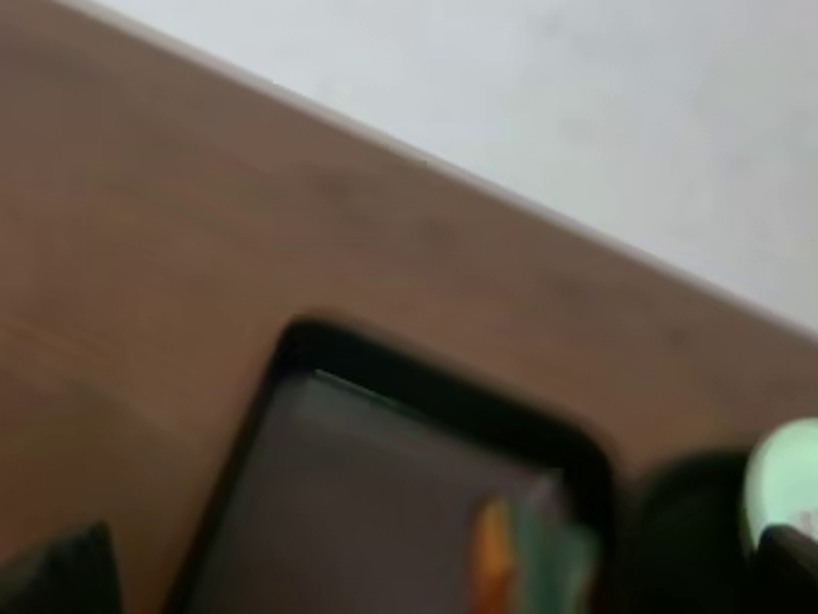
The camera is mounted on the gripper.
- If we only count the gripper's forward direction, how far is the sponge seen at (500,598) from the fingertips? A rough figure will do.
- 7 inches.
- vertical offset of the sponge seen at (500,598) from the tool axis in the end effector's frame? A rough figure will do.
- 8 inches down.
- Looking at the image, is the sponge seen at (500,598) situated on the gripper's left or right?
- Right.
